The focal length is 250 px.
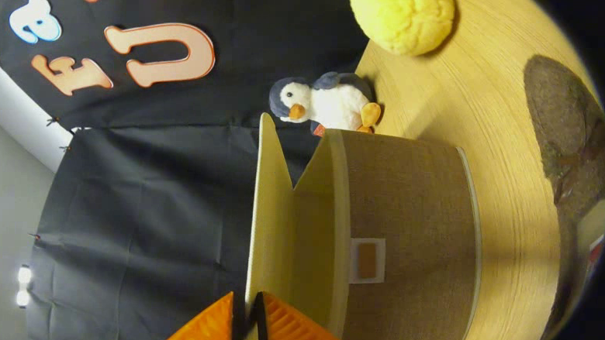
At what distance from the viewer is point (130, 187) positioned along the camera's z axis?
0.912 m

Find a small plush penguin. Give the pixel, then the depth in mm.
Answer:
(323, 101), 483 mm

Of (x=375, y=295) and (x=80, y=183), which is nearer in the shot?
(x=375, y=295)

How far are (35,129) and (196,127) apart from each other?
132.4 cm

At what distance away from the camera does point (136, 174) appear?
3.100ft

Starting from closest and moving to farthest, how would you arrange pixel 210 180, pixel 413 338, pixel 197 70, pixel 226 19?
pixel 413 338
pixel 226 19
pixel 197 70
pixel 210 180

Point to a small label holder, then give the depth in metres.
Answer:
(368, 260), 0.183 metres

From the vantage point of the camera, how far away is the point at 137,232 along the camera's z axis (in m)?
0.817

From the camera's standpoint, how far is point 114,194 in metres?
0.887

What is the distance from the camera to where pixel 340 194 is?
0.208m

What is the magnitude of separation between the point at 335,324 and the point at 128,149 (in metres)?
1.231

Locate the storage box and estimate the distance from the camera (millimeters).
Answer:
[409,248], 193 millimeters

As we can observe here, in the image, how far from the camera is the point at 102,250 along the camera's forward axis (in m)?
0.751

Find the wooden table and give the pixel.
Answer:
(502, 132)

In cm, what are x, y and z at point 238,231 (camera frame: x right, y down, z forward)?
(-22.6, 25.4, 87.3)

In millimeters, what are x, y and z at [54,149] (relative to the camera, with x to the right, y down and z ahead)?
(-1913, -252, 1292)

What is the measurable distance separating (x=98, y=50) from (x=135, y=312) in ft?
3.568

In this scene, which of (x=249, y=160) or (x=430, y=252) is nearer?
(x=430, y=252)

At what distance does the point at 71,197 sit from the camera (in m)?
0.846

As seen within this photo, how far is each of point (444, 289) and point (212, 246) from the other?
81.8 centimetres

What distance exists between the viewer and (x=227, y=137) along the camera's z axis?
3.413 feet
